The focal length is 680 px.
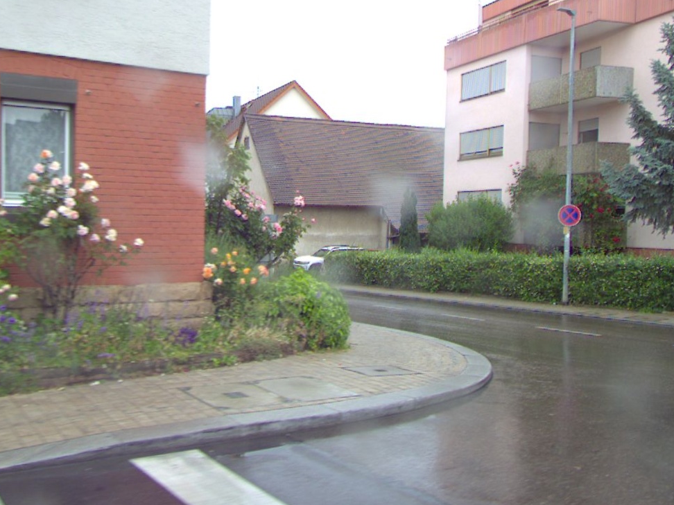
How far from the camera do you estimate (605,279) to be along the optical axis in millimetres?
20154

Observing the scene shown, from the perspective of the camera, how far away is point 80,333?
668 centimetres

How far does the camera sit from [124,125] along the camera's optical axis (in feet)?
26.9

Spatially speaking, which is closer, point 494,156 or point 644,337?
point 644,337

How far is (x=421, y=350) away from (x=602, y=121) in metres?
23.1

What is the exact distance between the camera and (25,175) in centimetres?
698

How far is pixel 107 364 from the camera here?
6552 millimetres

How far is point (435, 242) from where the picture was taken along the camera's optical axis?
31.3 meters

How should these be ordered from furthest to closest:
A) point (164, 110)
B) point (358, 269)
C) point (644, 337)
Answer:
point (358, 269), point (644, 337), point (164, 110)

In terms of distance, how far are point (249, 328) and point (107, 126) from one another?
9.79ft

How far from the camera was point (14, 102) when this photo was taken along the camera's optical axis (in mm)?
7702

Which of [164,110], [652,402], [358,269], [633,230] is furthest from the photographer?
[358,269]

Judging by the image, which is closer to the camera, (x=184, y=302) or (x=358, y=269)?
(x=184, y=302)

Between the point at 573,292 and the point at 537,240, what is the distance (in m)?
9.37

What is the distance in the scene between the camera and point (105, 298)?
769 centimetres

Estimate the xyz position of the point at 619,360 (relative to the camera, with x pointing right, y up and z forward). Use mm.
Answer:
(7345, -2749, 19548)

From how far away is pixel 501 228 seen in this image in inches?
1193

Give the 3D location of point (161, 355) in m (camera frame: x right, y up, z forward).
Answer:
(-1.86, -1.04, 6.99)

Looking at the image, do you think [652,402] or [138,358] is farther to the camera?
[652,402]

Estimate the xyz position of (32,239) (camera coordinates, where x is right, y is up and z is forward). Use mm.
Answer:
(-3116, 132, 6601)

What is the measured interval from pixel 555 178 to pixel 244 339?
23281 mm

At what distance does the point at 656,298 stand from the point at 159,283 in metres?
14.5

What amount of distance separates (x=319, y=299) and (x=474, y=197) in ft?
73.1
